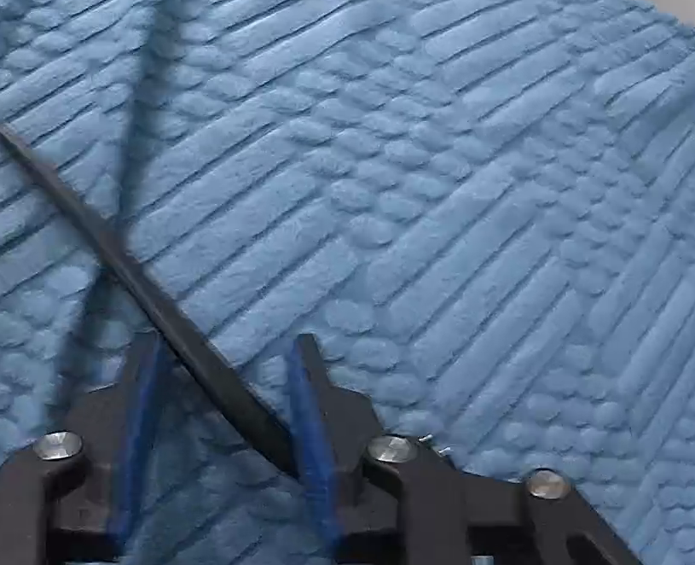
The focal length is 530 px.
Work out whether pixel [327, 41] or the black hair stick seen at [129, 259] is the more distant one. pixel [327, 41]
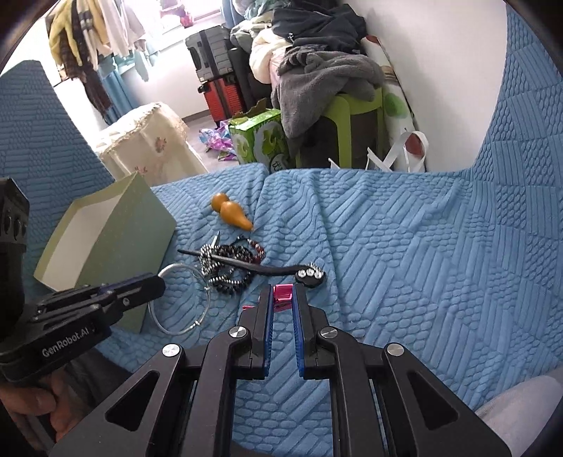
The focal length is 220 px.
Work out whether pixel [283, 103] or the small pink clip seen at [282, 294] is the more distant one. pixel [283, 103]
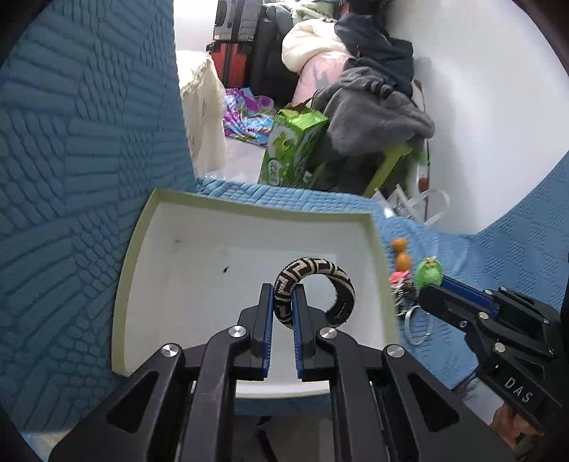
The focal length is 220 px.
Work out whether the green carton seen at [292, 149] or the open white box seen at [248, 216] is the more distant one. the green carton
